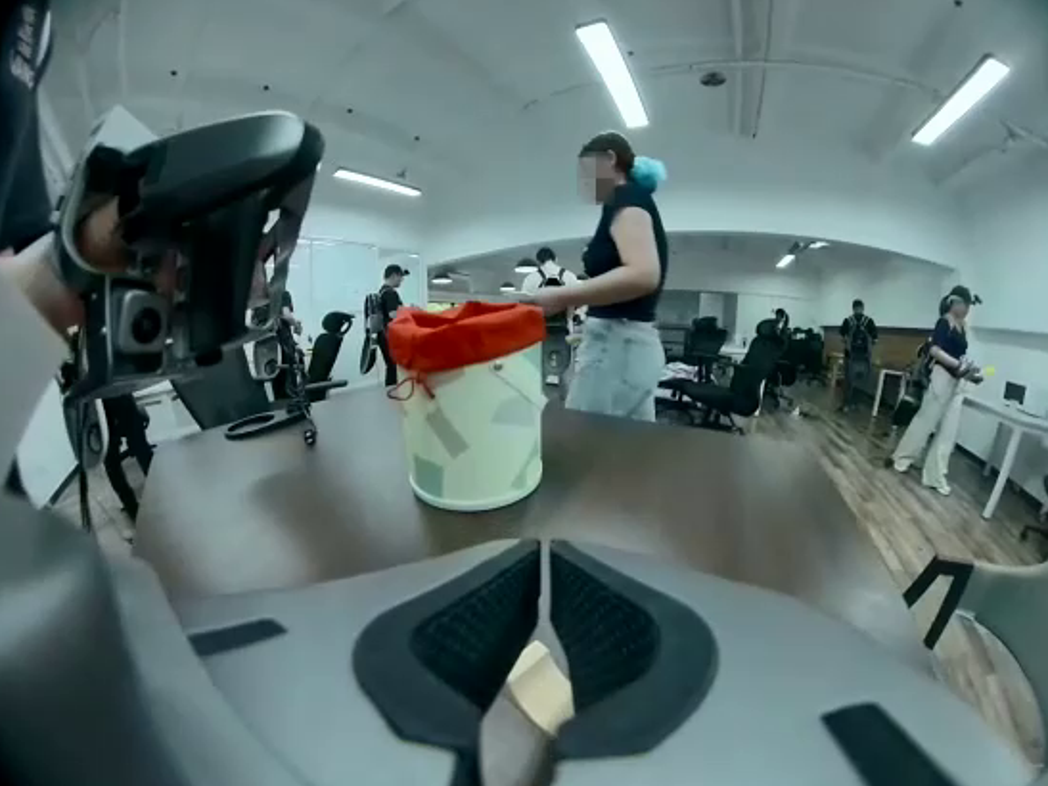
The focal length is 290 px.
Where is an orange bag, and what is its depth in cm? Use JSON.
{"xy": [470, 334], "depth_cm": 25.6}
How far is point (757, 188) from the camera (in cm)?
239.1
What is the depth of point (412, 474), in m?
0.329
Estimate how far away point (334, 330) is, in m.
1.663
